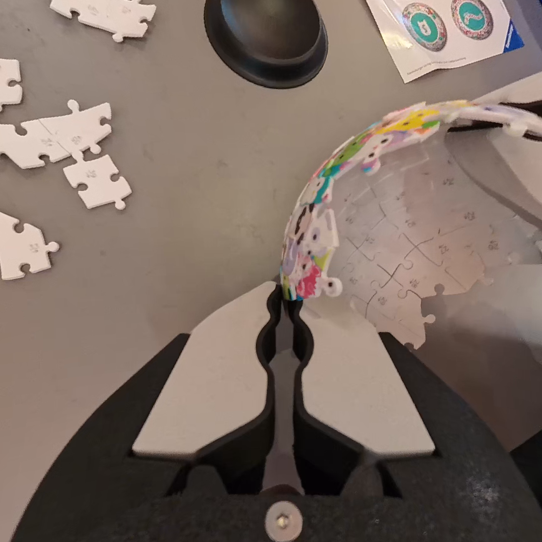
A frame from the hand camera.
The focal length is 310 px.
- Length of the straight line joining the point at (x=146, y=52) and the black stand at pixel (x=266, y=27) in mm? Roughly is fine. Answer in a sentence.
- That's roughly 82 mm.
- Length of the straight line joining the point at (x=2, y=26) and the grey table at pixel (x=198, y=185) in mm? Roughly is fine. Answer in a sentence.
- That's roughly 142 mm.
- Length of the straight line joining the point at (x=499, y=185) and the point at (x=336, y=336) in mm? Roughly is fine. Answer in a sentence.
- That's roughly 84 mm.
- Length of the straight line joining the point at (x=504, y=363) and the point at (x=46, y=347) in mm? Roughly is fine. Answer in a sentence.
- That's roughly 317 mm.
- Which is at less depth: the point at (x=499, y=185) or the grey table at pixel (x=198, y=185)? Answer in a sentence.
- The point at (x=499, y=185) is closer.
